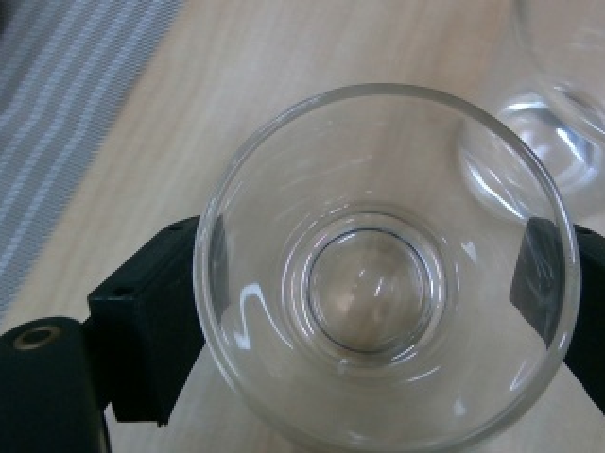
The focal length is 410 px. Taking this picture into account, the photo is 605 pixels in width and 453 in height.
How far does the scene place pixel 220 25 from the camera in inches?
8.20

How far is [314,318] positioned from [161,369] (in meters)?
0.066

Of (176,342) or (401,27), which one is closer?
(176,342)

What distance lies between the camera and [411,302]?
0.129 metres

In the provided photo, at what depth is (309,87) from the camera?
0.637 feet

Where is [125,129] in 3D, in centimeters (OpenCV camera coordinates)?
(-8.3, -4.6, 20.1)

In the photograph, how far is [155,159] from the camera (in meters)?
0.195

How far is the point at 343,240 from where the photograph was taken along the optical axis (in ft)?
0.445

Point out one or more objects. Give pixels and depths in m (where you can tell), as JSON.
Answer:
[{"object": "clear round drinking glass", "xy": [384, 270]}, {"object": "light wooden table", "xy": [244, 85], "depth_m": 0.199}]

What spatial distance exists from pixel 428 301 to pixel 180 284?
0.080 m

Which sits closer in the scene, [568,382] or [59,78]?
[568,382]

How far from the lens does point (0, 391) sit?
5.5 centimetres

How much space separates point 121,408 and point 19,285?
0.485ft

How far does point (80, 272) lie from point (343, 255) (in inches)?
4.80

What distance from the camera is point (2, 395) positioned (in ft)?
0.179

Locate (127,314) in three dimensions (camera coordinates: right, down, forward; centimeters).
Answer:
(-2.7, 1.4, 6.7)

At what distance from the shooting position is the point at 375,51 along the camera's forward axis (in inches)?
7.64

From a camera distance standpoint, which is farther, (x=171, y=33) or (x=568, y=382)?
(x=171, y=33)
